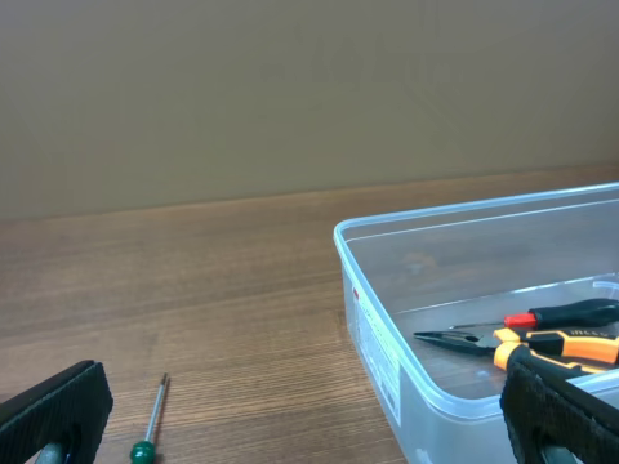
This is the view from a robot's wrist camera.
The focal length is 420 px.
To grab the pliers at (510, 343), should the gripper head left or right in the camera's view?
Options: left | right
right
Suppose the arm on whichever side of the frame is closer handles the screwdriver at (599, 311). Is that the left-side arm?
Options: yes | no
no
